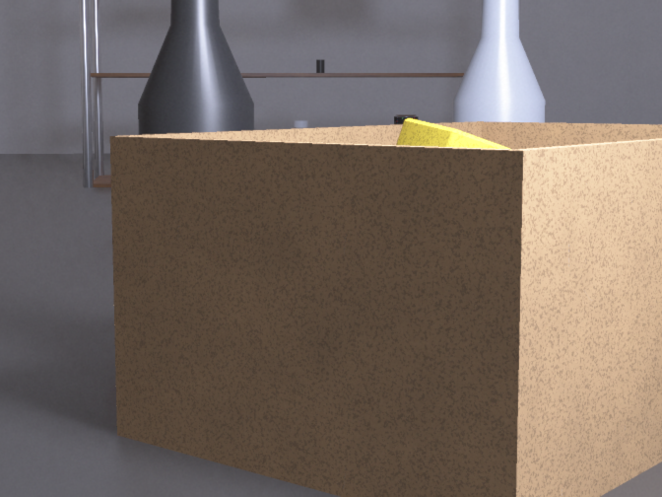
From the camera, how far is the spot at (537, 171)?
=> 19.9 inches
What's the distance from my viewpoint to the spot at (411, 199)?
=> 21.1 inches
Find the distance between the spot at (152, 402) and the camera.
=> 26.0 inches
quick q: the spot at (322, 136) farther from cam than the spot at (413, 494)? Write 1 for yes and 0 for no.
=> 1
